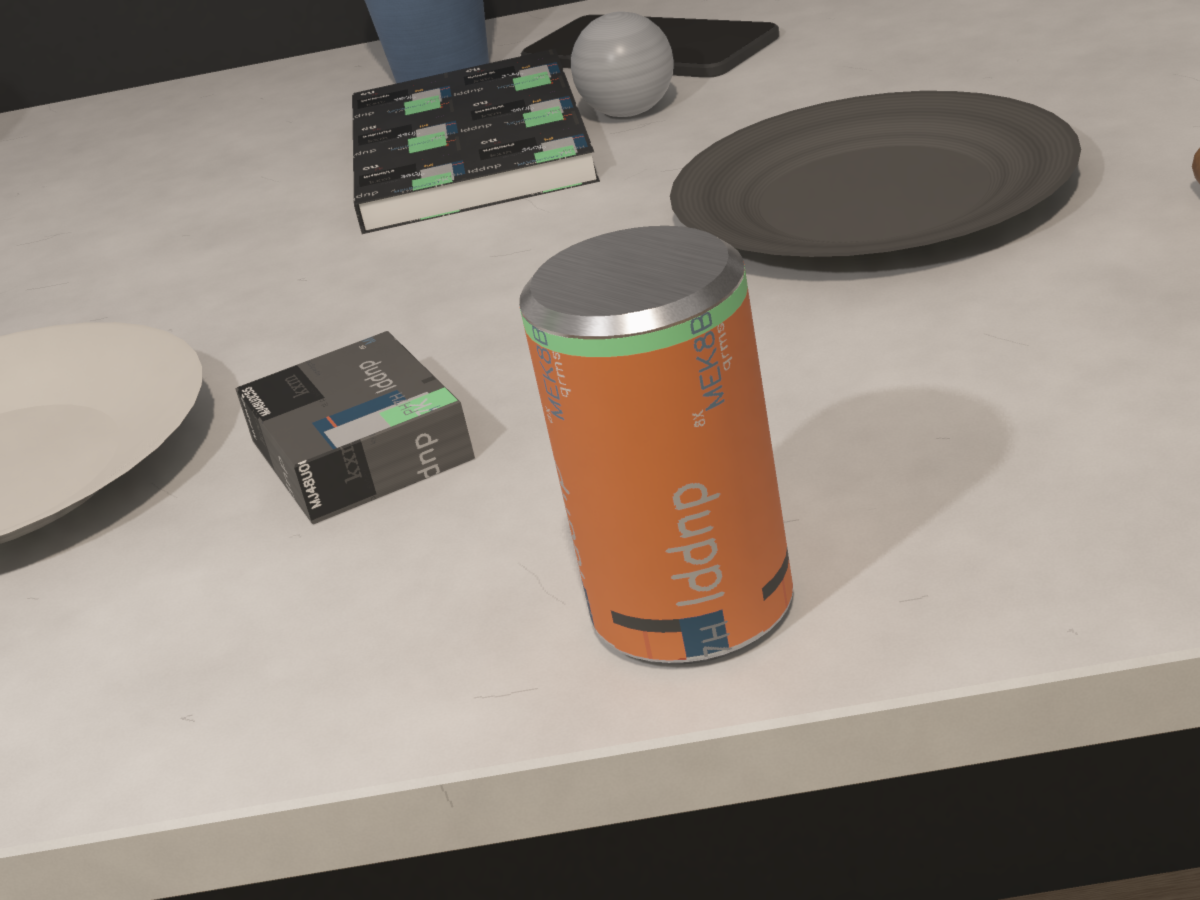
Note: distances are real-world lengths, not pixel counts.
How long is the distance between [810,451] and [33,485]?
1.044ft

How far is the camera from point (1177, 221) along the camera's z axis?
728 mm

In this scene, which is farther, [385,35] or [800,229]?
[385,35]

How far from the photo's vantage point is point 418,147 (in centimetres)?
92.8

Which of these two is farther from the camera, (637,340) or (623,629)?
(623,629)

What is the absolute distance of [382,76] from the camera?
1.11 m

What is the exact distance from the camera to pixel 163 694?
1.862 feet

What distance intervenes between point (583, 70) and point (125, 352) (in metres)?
0.31

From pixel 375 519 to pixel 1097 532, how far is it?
258 millimetres

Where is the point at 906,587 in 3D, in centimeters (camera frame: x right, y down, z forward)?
(9.7, 4.4, 54.4)

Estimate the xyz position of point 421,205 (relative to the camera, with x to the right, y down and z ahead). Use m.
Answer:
(-0.092, -0.125, 0.881)

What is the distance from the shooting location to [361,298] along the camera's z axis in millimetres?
813

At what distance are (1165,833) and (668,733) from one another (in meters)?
1.22

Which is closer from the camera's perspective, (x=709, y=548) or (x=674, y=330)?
(x=674, y=330)

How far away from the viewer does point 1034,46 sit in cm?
93.9

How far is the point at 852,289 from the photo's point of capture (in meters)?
0.73

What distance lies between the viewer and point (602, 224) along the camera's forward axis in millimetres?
837
